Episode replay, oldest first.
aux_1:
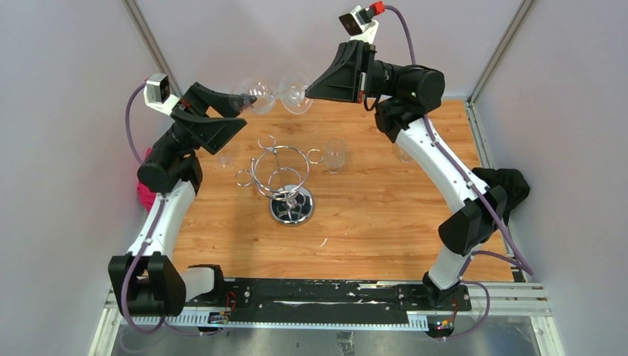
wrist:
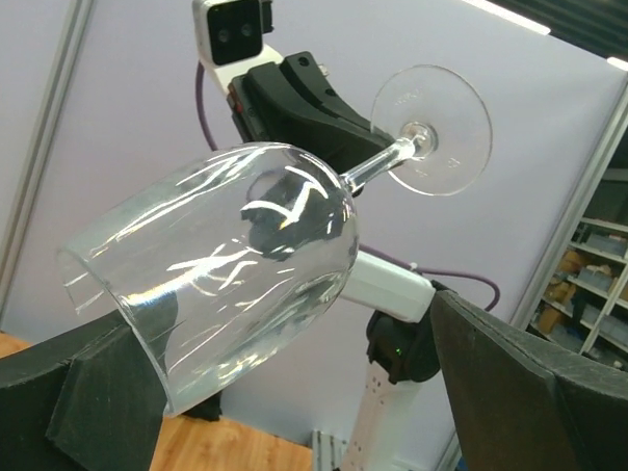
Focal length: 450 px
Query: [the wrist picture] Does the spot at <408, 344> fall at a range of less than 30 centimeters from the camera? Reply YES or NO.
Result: NO
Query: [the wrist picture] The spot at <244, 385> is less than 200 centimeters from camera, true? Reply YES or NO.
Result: YES
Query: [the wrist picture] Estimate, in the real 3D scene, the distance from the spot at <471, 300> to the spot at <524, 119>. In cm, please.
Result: about 37 centimeters
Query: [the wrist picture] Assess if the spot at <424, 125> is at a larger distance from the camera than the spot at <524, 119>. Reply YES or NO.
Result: NO
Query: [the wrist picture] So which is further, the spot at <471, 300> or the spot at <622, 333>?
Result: the spot at <622, 333>
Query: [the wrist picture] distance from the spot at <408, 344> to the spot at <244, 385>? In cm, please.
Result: about 53 centimeters
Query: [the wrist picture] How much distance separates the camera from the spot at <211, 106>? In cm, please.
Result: about 88 centimeters
